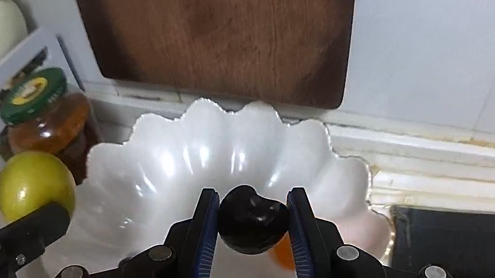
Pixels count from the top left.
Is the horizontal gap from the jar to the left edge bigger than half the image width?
no

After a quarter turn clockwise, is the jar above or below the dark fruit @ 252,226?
above

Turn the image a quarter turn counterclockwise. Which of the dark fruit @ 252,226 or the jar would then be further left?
the jar

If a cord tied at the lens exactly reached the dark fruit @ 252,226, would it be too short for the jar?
yes

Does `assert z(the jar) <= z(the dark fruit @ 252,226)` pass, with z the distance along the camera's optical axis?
no

